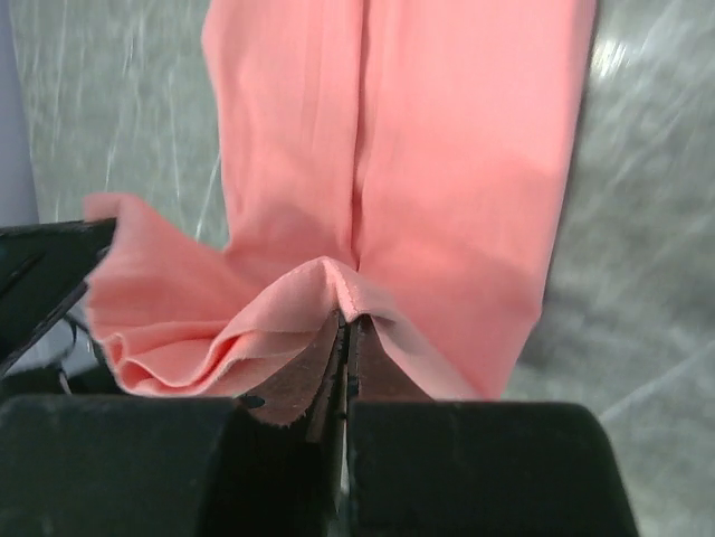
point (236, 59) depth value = 27.2 centimetres.
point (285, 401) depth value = 7.6 centimetres.
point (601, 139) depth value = 18.2 centimetres.
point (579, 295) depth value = 20.3 centimetres.
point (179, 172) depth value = 35.3 centimetres.
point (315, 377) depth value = 8.9 centimetres.
